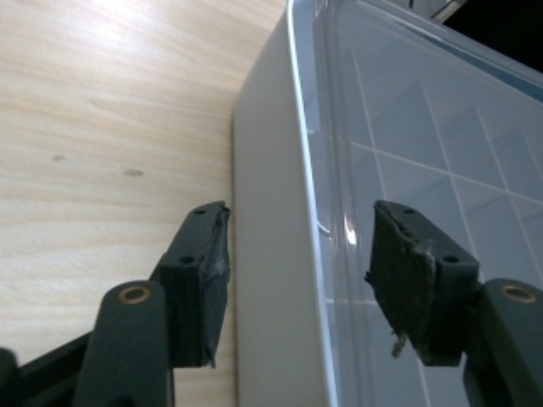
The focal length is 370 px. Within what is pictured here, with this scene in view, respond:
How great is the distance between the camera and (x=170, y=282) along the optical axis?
0.237ft

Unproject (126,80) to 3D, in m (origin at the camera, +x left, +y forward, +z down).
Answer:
(0.087, 0.219, -0.074)

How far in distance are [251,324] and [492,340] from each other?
0.124 meters

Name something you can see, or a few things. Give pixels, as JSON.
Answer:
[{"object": "box", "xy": [455, 153]}]

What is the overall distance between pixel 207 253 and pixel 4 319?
116 mm

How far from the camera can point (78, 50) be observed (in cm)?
21.0

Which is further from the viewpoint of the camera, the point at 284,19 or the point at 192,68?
the point at 192,68

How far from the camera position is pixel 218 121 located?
9.56 inches

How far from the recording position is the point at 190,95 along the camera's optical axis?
0.240 meters

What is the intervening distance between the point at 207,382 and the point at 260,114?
0.449 feet

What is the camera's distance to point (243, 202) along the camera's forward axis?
0.205 m

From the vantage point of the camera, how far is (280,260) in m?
0.156

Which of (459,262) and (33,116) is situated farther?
(33,116)

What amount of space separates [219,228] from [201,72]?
0.628 ft

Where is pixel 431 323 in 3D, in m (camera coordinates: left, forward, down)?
(-0.032, 0.074, 0.024)

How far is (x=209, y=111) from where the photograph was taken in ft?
0.796

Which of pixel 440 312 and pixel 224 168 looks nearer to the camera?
pixel 440 312

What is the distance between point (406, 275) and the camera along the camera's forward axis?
0.272 feet
